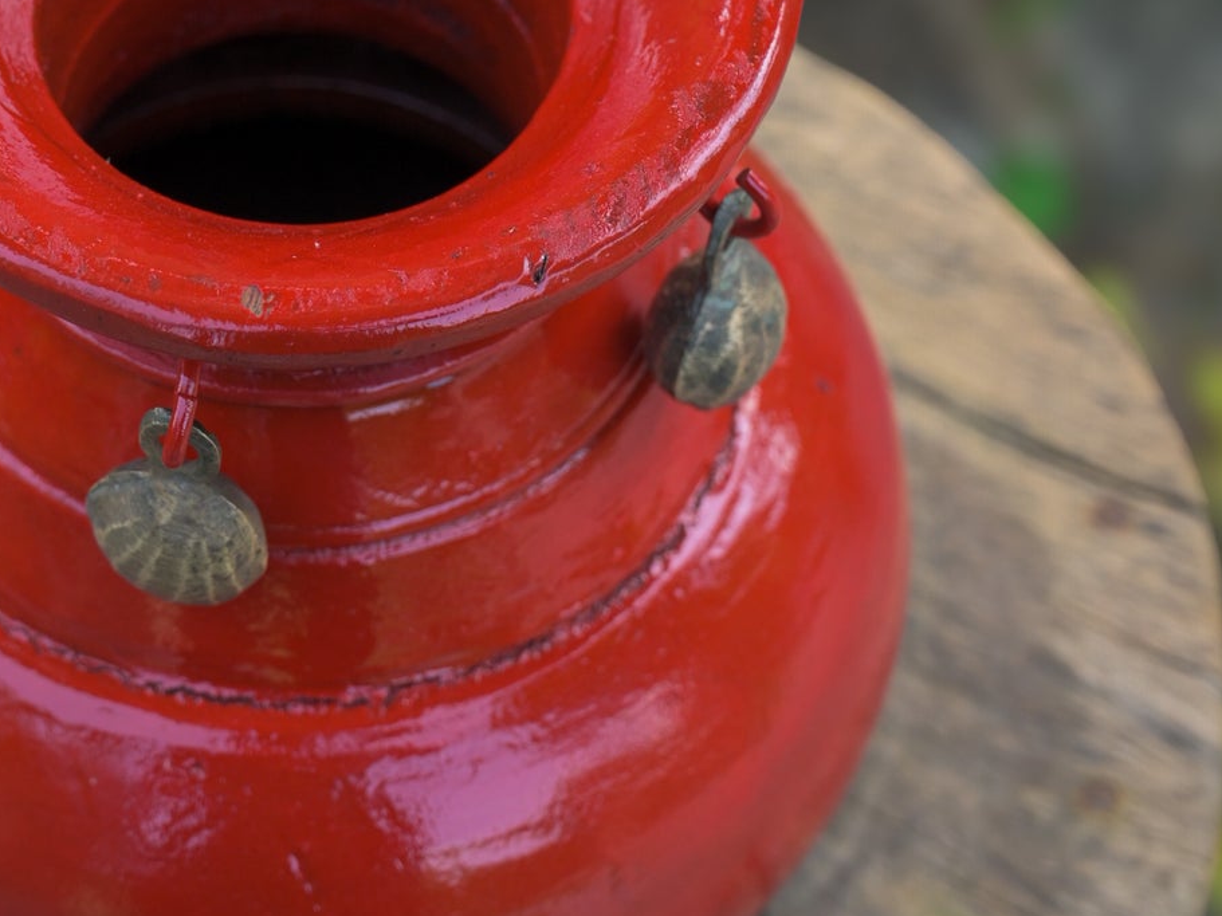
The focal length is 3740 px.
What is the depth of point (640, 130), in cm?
55.8
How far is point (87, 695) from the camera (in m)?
0.62
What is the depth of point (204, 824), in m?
0.62
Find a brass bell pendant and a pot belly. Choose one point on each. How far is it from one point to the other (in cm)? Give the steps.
Brass bell pendant: pixel (718, 315), depth ≈ 60.5 cm
Pot belly: pixel (278, 799), depth ≈ 61.8 cm
Offset in the image plane ≈ 10.7 cm
Depth offset = 61.8 - 60.5 = 1.3 cm
Distance = √(offset in the image plane² + depth offset²) = √(10.7² + 1.3²) = 10.8 cm
